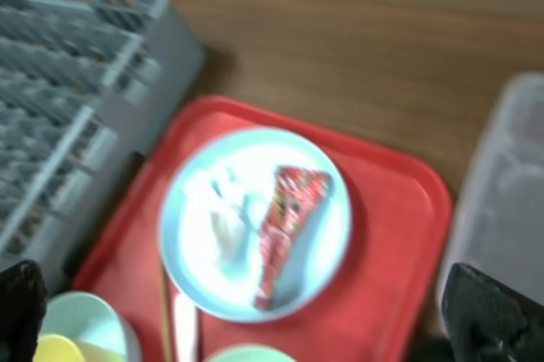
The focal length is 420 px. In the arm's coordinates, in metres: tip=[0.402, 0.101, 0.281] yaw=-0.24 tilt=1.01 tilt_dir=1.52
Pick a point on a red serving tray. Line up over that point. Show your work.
Red serving tray: pixel (355, 324)
Going straight down, the gripper lands at: (346, 355)
Error right in the picture: about 0.010 m
Error up in the picture: about 0.023 m
Picture right, in the arm's axes = (cos(yaw), sin(yaw)) = (cos(-0.24), sin(-0.24)) = (0.971, -0.238)
Picture up, in the arm's axes = (-sin(yaw), cos(yaw)) = (0.238, 0.971)
Move = error right * picture right + error up * picture up = 0.010 * (0.971, -0.238) + 0.023 * (0.238, 0.971) = (0.015, 0.020) m
Target = tip + move = (0.402, 0.101) + (0.015, 0.020) = (0.417, 0.121) m
Length of the move = sqrt(0.015^2 + 0.020^2) = 0.025 m
Lined up to begin with (within 0.02 m)? 0.025 >= 0.02, so no
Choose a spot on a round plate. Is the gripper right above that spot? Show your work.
Round plate: pixel (252, 150)
Going straight down, the gripper lands at: (346, 355)
Error right in the picture: about -0.072 m
Error up in the picture: about 0.189 m
Picture right, in the arm's axes = (cos(yaw), sin(yaw)) = (cos(-0.24), sin(-0.24)) = (0.971, -0.238)
Picture up, in the arm's axes = (-sin(yaw), cos(yaw)) = (0.238, 0.971)
Move = error right * picture right + error up * picture up = -0.072 * (0.971, -0.238) + 0.189 * (0.238, 0.971) = (-0.025, 0.201) m
Target = tip + move = (0.402, 0.101) + (-0.025, 0.201) = (0.377, 0.302) m
Length of the move = sqrt((-0.025)^2 + 0.201^2) = 0.203 m
Lined up (within 0.02 m)? 0.203 >= 0.02, so no
